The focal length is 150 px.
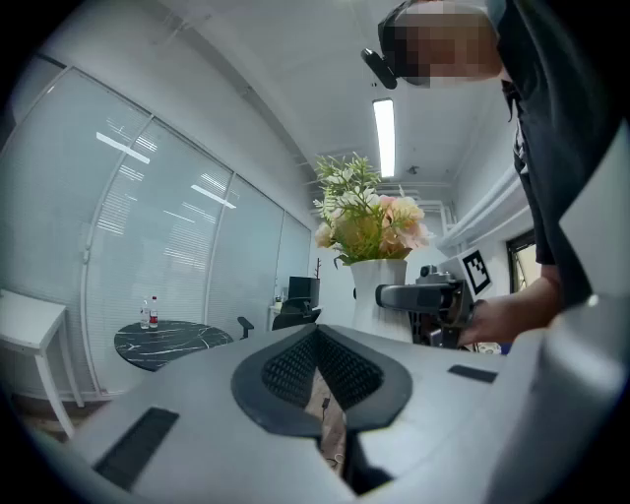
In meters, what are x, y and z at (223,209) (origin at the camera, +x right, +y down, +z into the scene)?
(-1.042, -0.492, 1.517)

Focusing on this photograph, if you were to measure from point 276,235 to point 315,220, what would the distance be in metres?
1.612

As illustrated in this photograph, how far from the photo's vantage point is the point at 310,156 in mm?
2513

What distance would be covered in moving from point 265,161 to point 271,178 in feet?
0.934

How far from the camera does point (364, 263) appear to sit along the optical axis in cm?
17.0

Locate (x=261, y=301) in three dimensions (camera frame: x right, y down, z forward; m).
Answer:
(-0.783, 0.731, 2.047)

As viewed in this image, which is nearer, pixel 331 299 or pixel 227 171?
pixel 227 171

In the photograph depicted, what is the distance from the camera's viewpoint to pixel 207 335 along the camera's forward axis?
91.4 cm

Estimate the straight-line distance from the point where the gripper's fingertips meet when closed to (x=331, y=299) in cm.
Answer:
319.1

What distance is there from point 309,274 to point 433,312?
3.320 meters

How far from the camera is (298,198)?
9.837 feet

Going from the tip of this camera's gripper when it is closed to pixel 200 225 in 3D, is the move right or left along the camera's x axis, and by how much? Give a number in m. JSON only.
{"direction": "left", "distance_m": 1.171}

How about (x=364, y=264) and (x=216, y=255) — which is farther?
(x=216, y=255)

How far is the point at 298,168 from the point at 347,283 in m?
2.725

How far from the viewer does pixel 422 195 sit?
259.8 cm

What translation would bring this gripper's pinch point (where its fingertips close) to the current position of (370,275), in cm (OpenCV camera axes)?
(5.7, -2.6, 5.6)

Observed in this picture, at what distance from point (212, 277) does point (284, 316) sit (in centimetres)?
92.6

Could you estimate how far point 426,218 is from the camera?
8.883 ft

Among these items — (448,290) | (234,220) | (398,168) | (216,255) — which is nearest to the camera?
(448,290)

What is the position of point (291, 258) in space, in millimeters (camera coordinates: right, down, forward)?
(-437, 123, 2800)

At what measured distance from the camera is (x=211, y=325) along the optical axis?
1.314 meters

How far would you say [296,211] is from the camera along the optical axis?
292.8 cm

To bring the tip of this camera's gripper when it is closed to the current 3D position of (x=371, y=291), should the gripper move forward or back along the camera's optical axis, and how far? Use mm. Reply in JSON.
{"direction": "forward", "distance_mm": 56}

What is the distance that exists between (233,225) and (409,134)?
291.3 cm

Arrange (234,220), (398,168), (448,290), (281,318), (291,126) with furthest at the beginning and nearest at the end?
1. (398,168)
2. (291,126)
3. (234,220)
4. (281,318)
5. (448,290)

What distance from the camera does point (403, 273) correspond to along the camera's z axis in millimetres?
166

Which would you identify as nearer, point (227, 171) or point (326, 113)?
point (227, 171)
